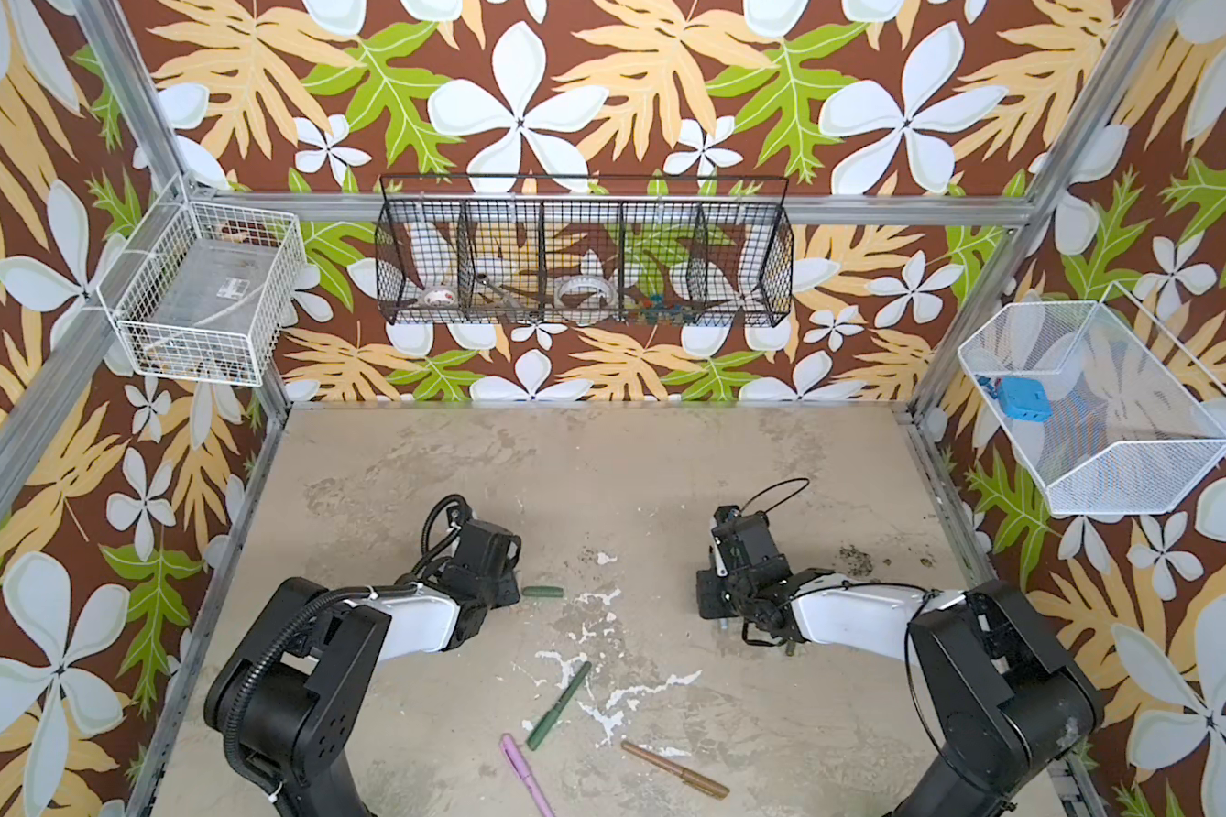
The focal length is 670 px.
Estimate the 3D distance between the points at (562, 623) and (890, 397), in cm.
77.5
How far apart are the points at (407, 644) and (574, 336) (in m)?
0.673
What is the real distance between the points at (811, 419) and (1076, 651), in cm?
52.9
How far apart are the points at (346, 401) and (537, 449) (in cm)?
39.0
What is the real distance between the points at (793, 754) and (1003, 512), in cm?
52.2
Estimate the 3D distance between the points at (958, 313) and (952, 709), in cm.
82.9
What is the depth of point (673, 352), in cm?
117.2
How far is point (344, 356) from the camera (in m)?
1.181
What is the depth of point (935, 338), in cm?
115.4
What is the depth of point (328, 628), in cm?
54.3
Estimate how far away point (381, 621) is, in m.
0.514
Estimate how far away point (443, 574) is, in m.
0.782
